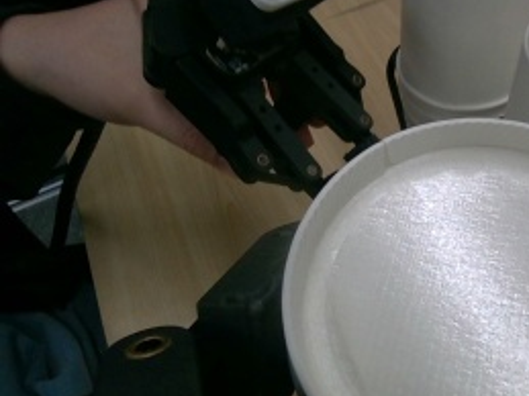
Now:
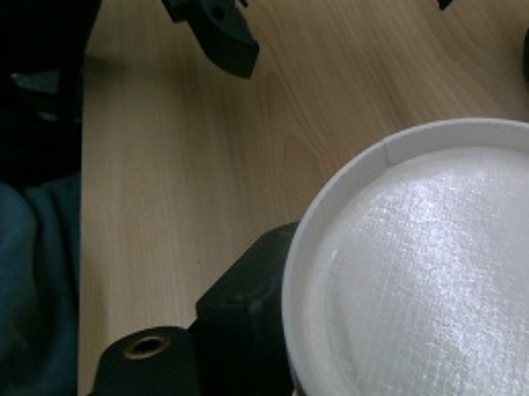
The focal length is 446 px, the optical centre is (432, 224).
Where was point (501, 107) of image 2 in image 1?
hidden
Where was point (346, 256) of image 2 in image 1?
moved
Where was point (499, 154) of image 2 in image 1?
moved
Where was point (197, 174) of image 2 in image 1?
[187, 288]
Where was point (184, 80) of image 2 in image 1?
[164, 214]
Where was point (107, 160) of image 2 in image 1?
[115, 283]
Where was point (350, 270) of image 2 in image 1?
moved
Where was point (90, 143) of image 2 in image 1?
[98, 270]
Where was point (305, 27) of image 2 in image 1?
hidden
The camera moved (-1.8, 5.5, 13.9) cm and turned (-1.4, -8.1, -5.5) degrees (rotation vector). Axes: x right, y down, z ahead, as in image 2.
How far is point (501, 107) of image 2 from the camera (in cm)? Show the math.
In image 1: hidden, so can't triangulate
Estimated depth ≈ 25.0 cm
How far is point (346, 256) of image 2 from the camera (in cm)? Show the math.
In image 1: it moved, so can't triangulate
Estimated depth ≈ 8.0 cm
